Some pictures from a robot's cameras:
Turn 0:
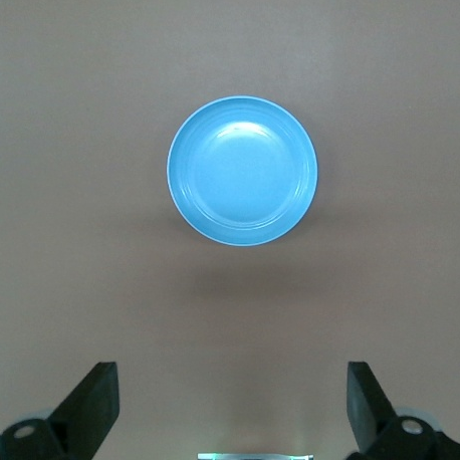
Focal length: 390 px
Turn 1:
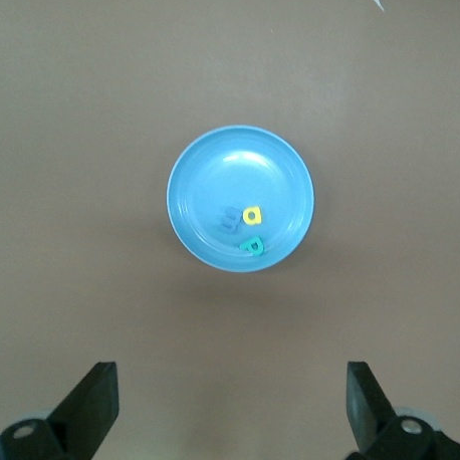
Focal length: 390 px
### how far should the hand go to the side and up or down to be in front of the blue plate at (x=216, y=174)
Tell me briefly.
Go 4.8 centimetres to the left and 9.7 centimetres up.

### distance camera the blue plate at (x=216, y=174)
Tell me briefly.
I'd say 53.7 centimetres.

